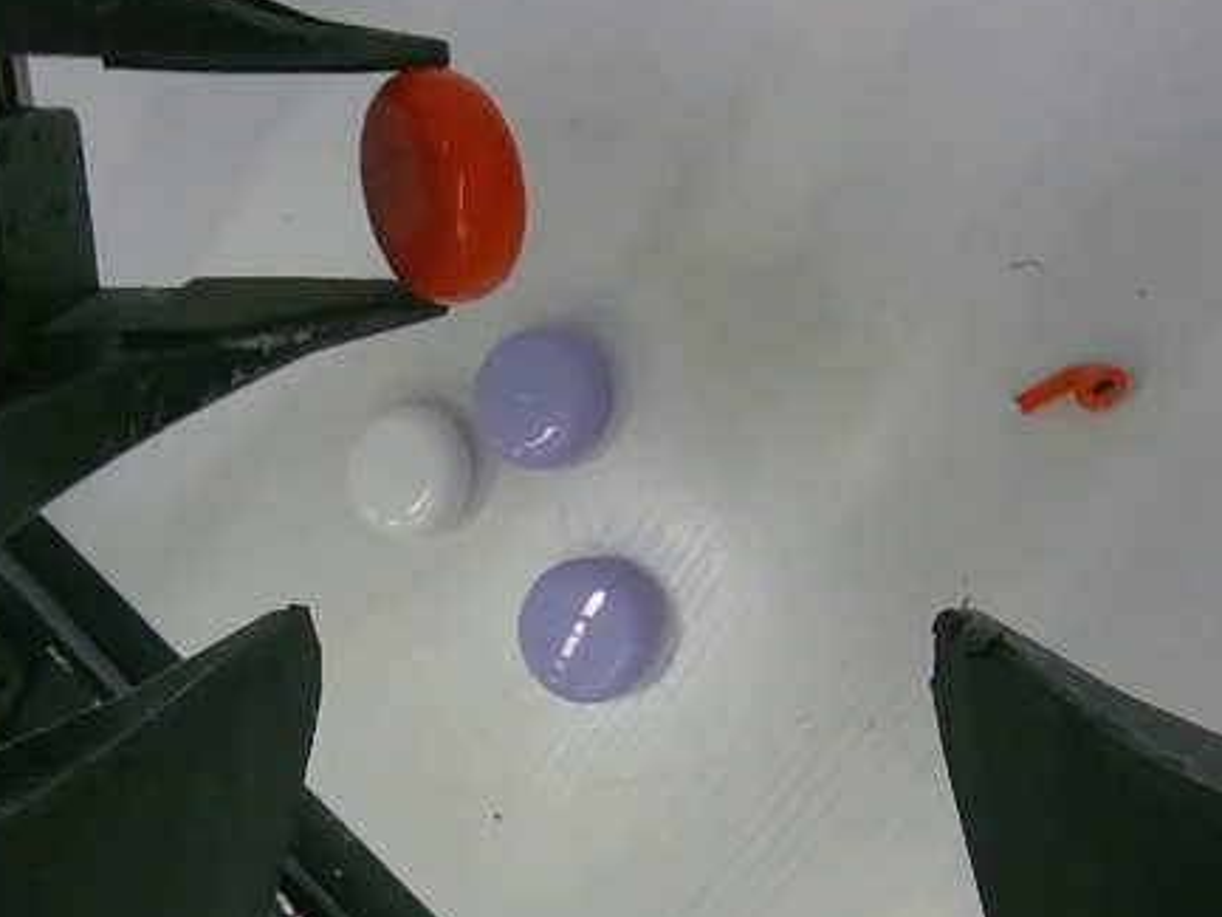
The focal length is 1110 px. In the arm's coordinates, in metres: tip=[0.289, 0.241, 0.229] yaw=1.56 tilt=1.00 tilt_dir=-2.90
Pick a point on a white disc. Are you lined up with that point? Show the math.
White disc: pixel (416, 464)
Going straight down, the gripper lands at: (873, 599)
Offset right in the picture ≈ -0.164 m
Offset up in the picture ≈ 0.048 m
Picture right, in the arm's axes = (cos(yaw), sin(yaw)) = (cos(1.56), sin(1.56)) = (0.011, 1.000)
Picture up, in the arm's axes = (-sin(yaw), cos(yaw)) = (-1.000, 0.011)
Move = offset right · picture right + offset up · picture up = -0.164 · (0.011, 1.000) + 0.048 · (-1.000, 0.011) = (-0.050, -0.163) m
New position = tip + move = (0.289, 0.241) + (-0.050, -0.163) = (0.239, 0.078) m
Distance to move = √((-0.050)² + (-0.163)²) = 0.170 m
Lined up (within 0.02 m)? 0.170 ≥ 0.02, so no
